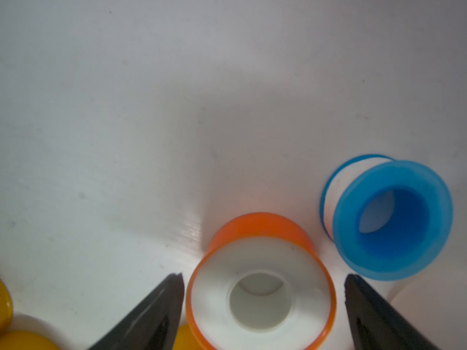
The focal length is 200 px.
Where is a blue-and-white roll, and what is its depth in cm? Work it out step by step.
Pixel: (434, 212)
Endpoints: (353, 181), (433, 260)
Span in the image = √((433 - 353)² + (260 - 181)²) = 112 px
Real span ≈ 5.4 cm
Distance from the camera = focal length · real span / span in the image = 200 · 5.4 / 112 = 9.6 cm
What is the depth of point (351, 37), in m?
0.10
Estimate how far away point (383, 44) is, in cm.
9.6
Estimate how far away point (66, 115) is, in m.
0.10
